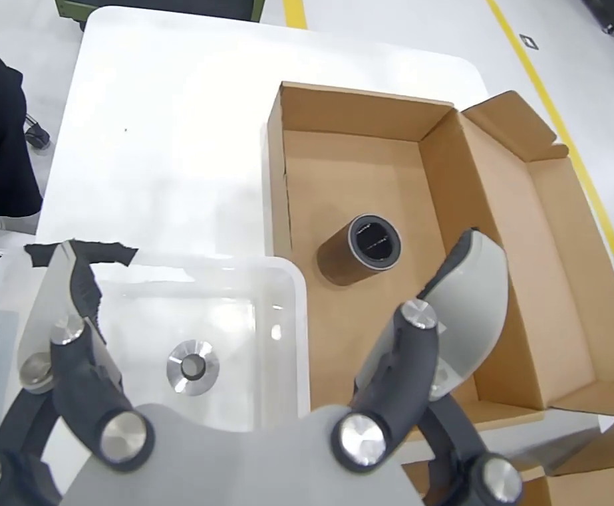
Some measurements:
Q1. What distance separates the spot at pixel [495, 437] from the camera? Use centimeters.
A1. ~34.3 cm

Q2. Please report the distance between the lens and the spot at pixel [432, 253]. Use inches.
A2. ~14.9 in

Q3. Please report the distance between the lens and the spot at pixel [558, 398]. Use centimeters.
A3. ~31.0 cm

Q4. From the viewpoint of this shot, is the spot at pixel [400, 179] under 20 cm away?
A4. no

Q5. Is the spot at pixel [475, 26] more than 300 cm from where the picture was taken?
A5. no

